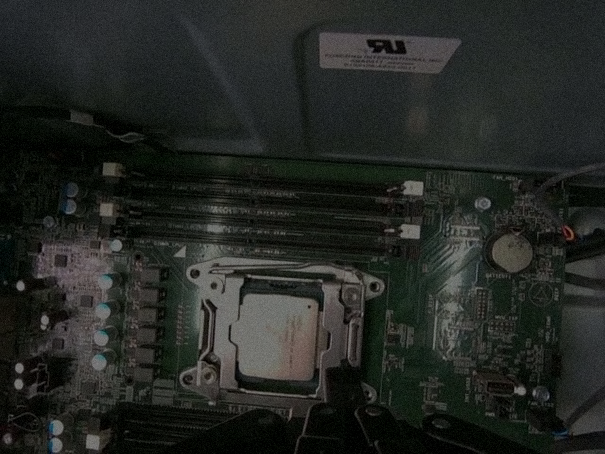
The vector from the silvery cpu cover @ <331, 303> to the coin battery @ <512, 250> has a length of 93 mm.
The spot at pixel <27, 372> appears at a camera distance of 194 mm.
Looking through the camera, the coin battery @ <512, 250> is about 184 mm away.
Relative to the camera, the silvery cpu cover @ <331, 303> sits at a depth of 186 mm.
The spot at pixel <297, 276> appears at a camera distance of 193 mm.
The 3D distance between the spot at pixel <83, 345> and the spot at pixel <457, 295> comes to 199 mm.
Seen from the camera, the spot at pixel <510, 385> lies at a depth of 177 mm.
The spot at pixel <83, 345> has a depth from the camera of 200 mm.
